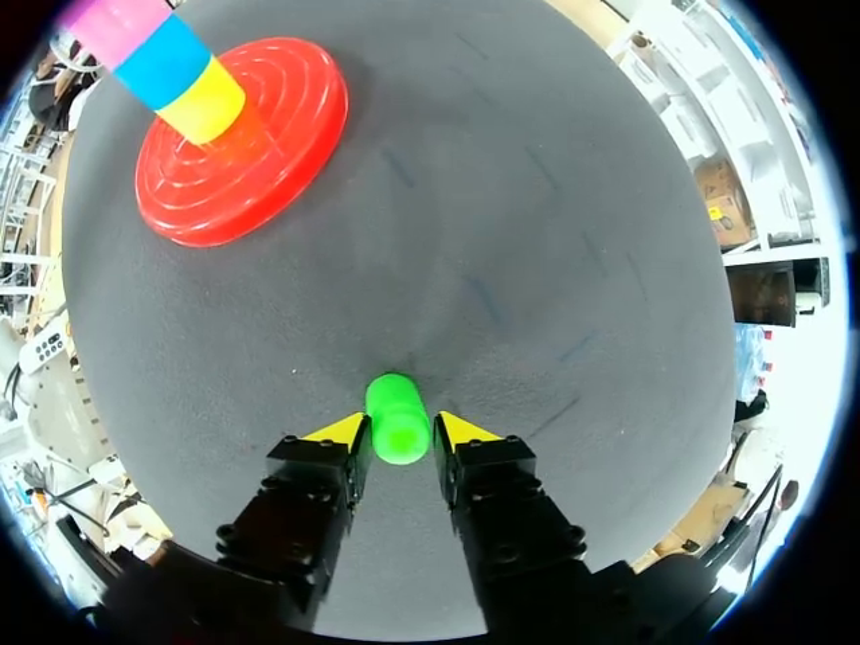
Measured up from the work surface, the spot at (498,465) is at 3.4 inches.
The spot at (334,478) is 3.3 inches above the work surface.
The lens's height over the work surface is 6.0 inches.
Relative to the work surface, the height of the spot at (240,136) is 0.9 inches.
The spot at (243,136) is 0.9 inches above the work surface.
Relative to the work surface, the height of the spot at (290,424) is 0.0 inches.
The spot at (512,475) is 3.4 inches above the work surface.
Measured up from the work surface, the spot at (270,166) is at 0.9 inches.
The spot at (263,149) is 0.9 inches above the work surface.
